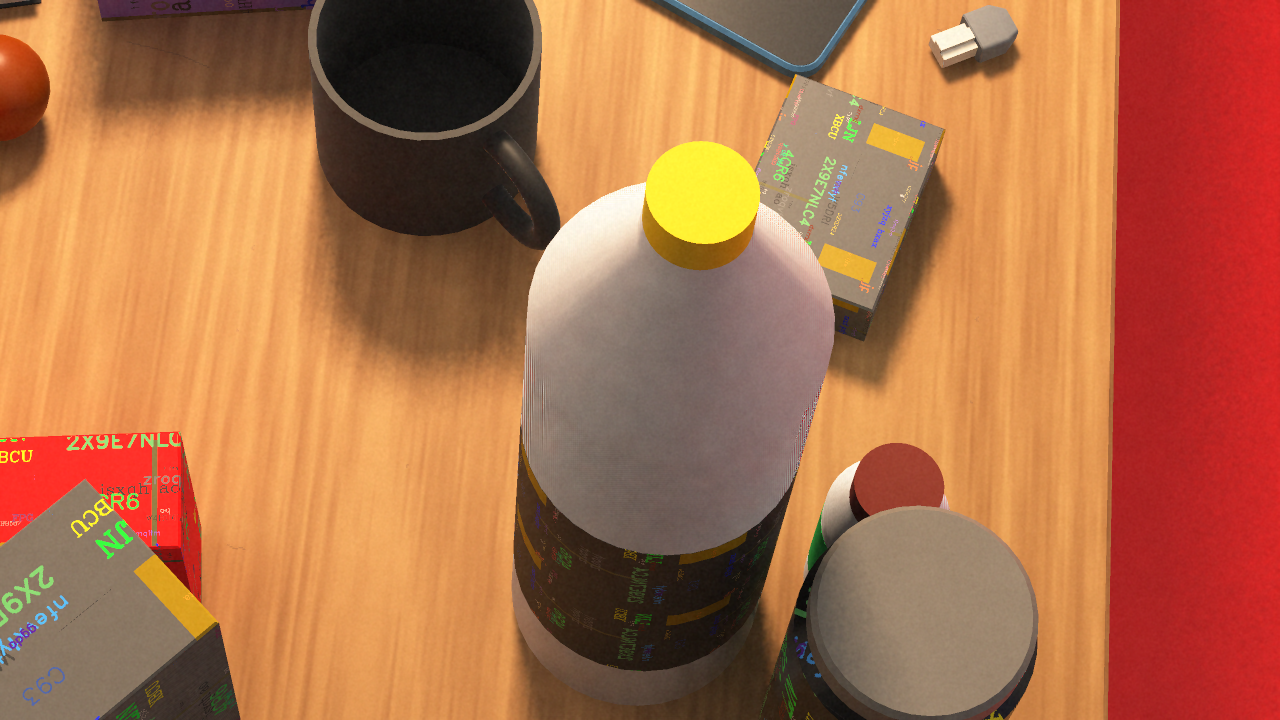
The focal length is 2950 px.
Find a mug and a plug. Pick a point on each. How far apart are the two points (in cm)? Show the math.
Mug: pixel (431, 92), depth ≈ 112.5 cm
Plug: pixel (975, 37), depth ≈ 114.0 cm
Offset across the image ≈ 21.0 cm
Depth offset = 114.0 - 112.5 = 1.5 cm
Straight-line distance = sqrt(offset across the image^2 + depth offset^2) = sqrt(21.0^2 + 1.5^2) = 21.1 cm
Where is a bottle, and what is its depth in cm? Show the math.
Position in the image: (662, 426)
Edge pixels: (521, 414), (808, 431)
Size in the image = sqrt((808 - 521)^2 + (431 - 414)^2) = 288 px
Actual size ≈ 8.6 cm
Depth = focal length * actual size / size in the image = 2950 * 8.6 / 288 = 88.1 cm
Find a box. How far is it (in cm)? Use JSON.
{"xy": [847, 188], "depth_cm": 109.3}
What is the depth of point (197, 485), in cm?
106.0
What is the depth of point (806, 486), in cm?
107.4
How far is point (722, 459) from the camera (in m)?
0.828
